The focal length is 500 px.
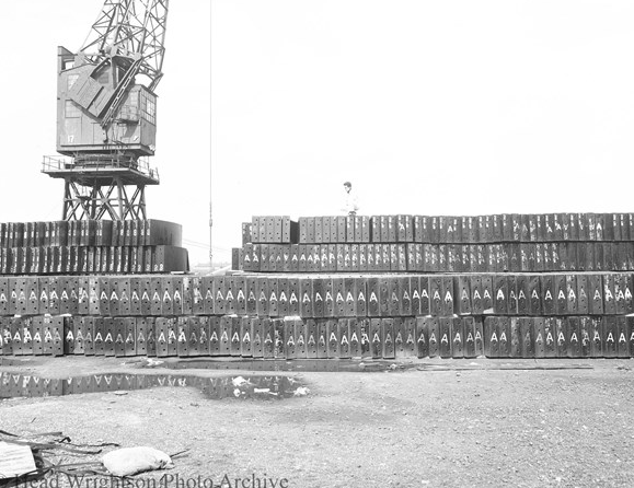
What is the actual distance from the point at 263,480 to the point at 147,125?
29366 millimetres

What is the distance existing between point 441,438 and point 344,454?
1.74 m

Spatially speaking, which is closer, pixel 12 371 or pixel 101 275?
pixel 12 371

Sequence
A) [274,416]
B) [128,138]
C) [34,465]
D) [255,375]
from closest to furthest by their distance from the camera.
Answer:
1. [34,465]
2. [274,416]
3. [255,375]
4. [128,138]

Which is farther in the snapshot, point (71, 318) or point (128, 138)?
point (128, 138)

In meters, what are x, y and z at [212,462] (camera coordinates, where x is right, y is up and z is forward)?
(-1.38, -2.90, 6.71)

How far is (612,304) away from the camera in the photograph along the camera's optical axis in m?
15.6

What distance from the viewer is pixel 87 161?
99.1 ft

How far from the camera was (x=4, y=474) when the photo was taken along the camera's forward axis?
5786mm

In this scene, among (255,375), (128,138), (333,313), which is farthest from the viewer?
(128,138)

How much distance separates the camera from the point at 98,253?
1845cm

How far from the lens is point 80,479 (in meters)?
5.98

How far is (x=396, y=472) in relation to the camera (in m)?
6.45

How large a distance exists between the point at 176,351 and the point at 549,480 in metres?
12.4

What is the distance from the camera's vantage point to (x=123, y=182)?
30.8 metres

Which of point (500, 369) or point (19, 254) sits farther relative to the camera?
point (19, 254)

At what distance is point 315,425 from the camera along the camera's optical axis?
873 centimetres

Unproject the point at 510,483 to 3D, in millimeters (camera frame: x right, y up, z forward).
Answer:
(2338, -2887, 6100)

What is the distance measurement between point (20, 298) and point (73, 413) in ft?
33.0

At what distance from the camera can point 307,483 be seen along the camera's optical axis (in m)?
6.11

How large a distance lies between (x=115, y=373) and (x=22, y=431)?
6124 millimetres

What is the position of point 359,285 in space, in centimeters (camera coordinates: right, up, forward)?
(136, -131, 1601)

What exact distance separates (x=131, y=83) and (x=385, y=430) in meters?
29.4
